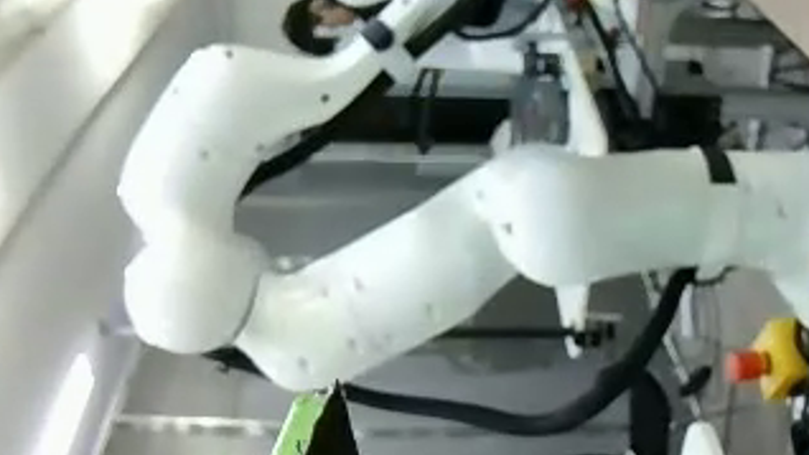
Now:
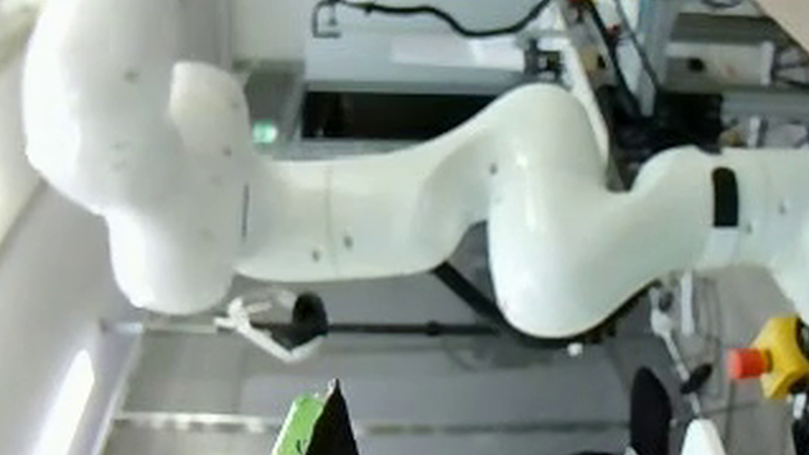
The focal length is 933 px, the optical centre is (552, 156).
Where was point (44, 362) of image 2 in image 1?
[43, 364]
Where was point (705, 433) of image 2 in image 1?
[705, 436]
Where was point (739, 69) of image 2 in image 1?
[737, 72]
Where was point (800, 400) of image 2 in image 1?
[799, 402]
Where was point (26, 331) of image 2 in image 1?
[26, 334]
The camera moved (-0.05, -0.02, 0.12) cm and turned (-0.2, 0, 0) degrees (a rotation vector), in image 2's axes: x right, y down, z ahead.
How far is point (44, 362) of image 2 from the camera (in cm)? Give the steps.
Match in image 1: (43, 364)
Lens distortion: too large to triangulate
Estimated depth ~ 281.3 cm
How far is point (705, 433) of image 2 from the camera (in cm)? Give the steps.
Match in image 1: (705, 436)
Lens distortion: too large to triangulate
Estimated depth ~ 111.8 cm
